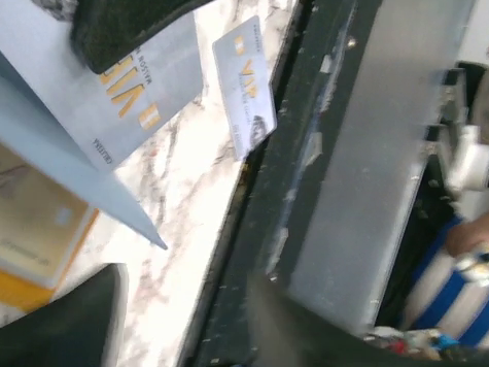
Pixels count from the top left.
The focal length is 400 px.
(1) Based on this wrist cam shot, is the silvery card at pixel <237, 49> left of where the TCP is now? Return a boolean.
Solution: false
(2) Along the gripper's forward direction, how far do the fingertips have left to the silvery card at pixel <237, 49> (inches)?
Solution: 7.0
